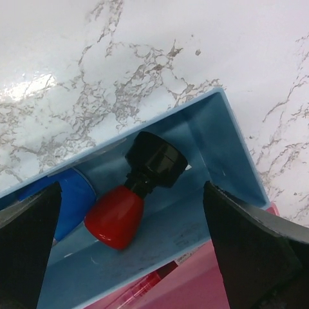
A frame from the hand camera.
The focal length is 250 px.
Euclidean distance to the red-black stub seen at <129, 196> from fingertips:
1.7 cm
the blue eraser seen at <73, 200> lateral side vs the fingertips:
left
the blue eraser seen at <73, 200> axial distance ahead of gripper:
0.9 cm
